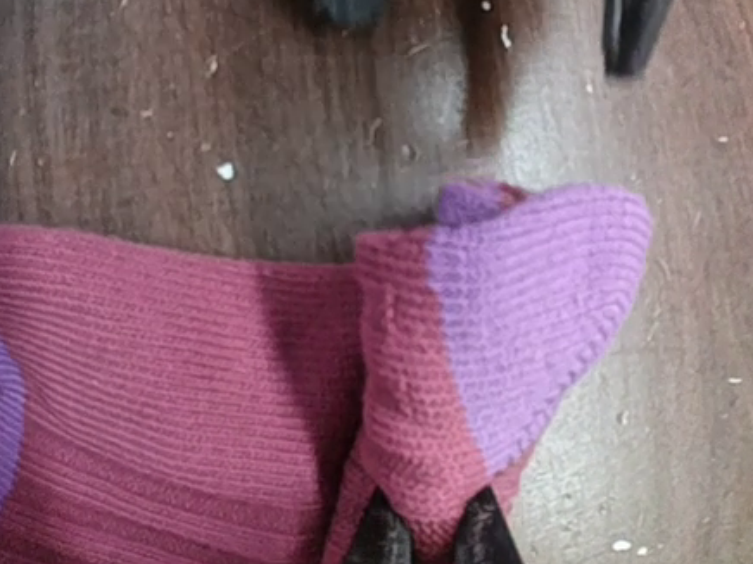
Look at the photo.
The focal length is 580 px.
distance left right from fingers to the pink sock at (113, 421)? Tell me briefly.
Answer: Estimate: 55 mm left.
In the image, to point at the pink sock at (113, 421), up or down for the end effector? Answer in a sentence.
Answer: Nudge it up.
